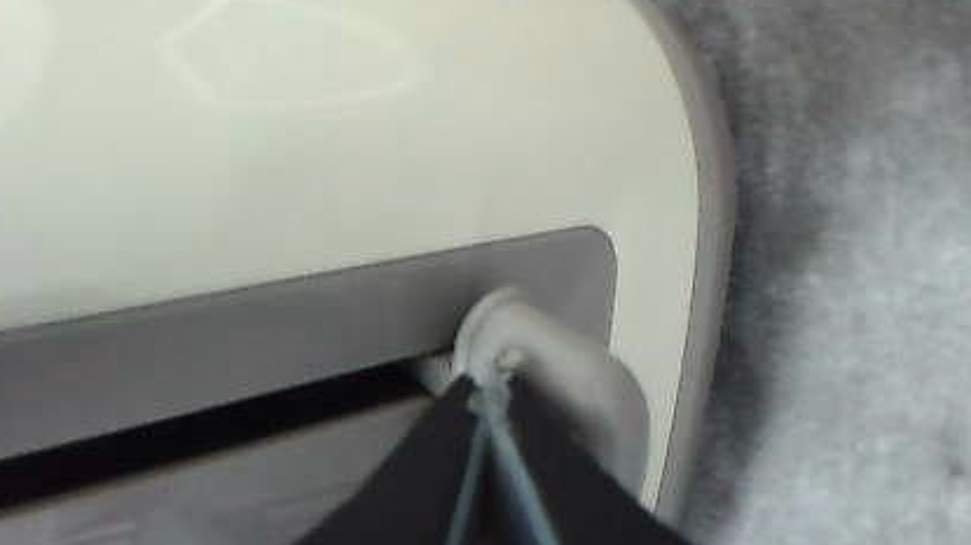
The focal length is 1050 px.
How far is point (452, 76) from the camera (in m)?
0.153
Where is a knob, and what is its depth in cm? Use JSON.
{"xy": [527, 349], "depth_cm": 13.9}
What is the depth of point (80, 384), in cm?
11.5
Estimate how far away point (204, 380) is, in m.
0.125
